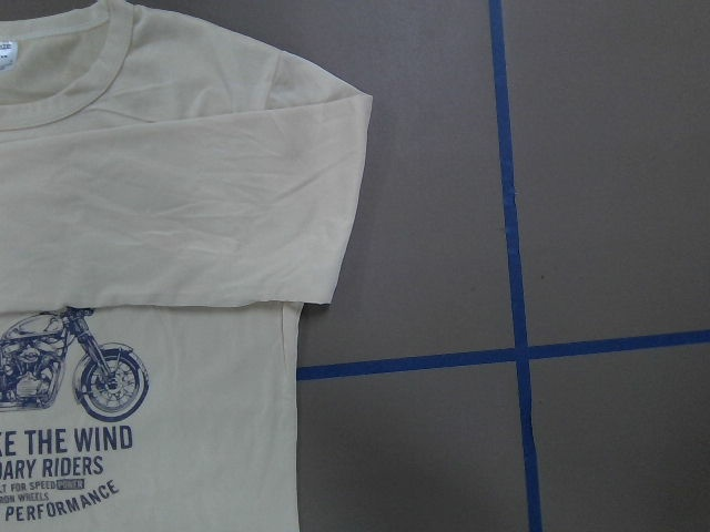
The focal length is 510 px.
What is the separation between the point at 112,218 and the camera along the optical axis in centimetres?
37.1

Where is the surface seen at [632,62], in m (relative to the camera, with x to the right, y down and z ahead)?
(0.218, -0.160, 0.404)

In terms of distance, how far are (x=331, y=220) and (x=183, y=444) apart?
194 mm

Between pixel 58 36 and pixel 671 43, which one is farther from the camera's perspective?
pixel 671 43

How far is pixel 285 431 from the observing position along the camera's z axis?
14.76 inches

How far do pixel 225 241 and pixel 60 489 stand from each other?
0.691ft

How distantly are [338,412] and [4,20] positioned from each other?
0.38 metres

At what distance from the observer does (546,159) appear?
0.40 m

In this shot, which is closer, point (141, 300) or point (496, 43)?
point (141, 300)

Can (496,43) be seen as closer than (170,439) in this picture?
No

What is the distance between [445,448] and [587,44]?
1.088 feet

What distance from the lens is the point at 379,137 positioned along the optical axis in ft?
1.28

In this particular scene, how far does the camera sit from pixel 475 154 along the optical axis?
15.50 inches

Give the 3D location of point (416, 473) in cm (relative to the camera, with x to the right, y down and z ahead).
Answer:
(4.5, 15.6, 38.2)

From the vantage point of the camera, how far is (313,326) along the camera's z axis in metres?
0.38

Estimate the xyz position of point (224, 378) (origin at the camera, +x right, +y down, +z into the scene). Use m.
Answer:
(-0.096, 0.083, 0.373)

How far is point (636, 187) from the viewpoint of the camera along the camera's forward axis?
0.40 metres

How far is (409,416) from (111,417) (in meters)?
0.22

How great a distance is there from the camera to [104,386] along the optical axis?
36.8cm

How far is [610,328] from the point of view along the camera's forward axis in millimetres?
395

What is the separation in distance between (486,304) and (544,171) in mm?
113
